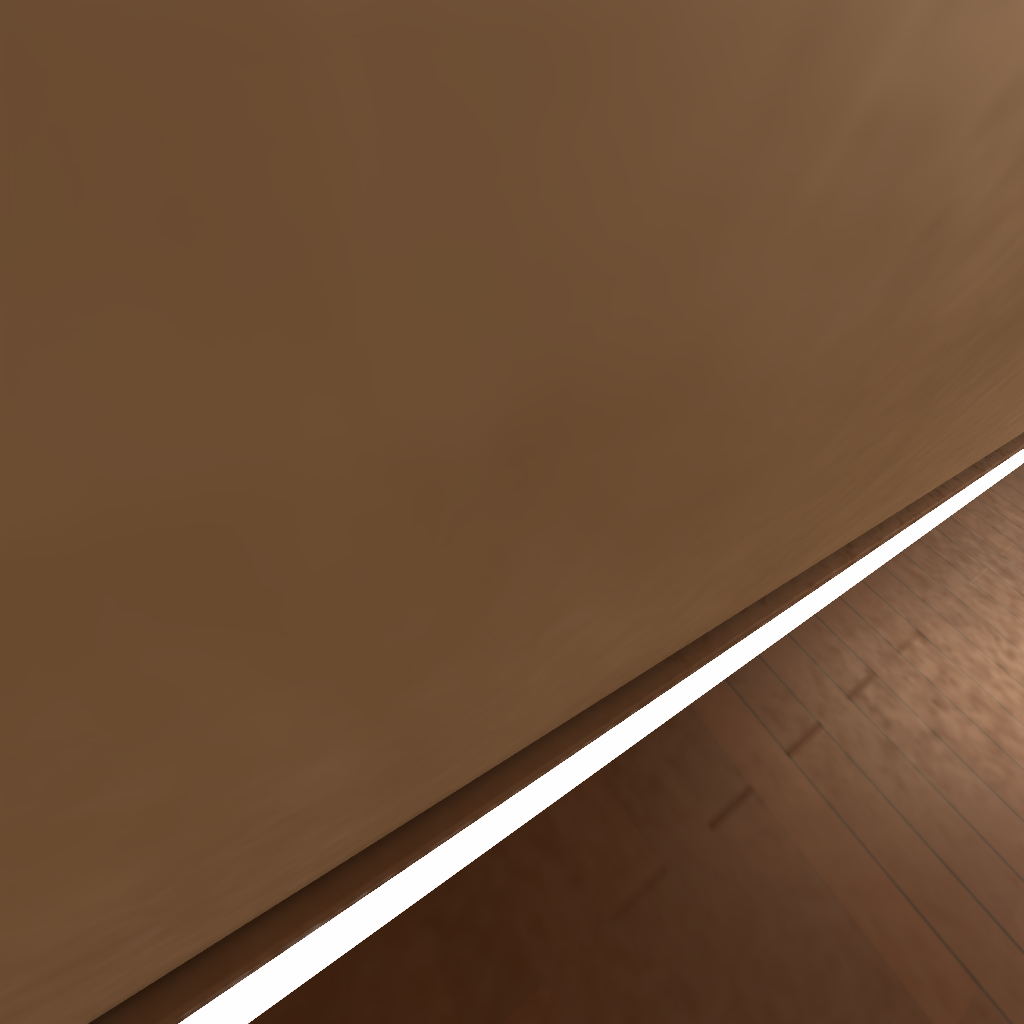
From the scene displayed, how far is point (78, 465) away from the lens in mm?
94

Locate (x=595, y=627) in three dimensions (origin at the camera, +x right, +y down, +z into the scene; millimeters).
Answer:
(80, 110, 446)

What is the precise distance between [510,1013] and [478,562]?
0.92m

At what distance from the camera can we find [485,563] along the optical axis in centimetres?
22.3

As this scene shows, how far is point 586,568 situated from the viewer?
30.6cm

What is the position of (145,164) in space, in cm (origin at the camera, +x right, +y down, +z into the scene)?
(-5.4, -5.1, 6.8)

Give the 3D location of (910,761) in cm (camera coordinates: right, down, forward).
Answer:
(96.7, 60.5, 113.4)

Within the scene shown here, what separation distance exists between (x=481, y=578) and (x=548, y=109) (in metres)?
0.18

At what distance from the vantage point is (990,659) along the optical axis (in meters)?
1.39

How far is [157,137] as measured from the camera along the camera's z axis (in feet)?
0.22

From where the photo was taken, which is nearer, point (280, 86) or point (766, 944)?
point (280, 86)

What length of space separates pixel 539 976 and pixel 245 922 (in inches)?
18.63

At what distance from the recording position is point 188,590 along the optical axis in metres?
0.14

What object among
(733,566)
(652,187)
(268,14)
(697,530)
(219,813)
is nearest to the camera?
(268,14)

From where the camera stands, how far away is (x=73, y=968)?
35.9cm

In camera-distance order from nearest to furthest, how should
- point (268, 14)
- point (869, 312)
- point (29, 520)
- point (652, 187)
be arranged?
1. point (268, 14)
2. point (29, 520)
3. point (652, 187)
4. point (869, 312)

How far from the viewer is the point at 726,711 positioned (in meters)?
1.13

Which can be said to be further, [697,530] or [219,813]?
[697,530]

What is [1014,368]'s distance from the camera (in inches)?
25.05

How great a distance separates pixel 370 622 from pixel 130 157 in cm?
17.1

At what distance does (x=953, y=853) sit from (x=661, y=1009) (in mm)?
758

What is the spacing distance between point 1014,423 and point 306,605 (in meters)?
2.04
